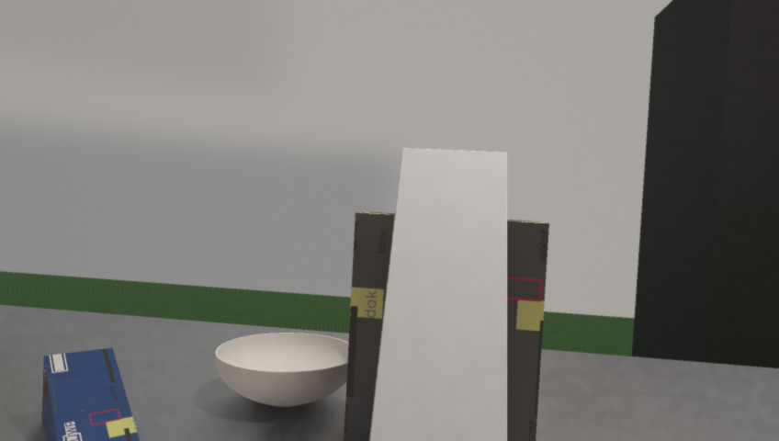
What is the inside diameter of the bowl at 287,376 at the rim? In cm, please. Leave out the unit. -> 11
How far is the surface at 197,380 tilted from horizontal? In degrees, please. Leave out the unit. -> 0
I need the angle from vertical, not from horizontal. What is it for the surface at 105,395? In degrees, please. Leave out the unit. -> 64
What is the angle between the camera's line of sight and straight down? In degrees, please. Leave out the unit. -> 88
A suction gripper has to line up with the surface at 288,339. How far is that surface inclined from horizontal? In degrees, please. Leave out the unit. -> 84
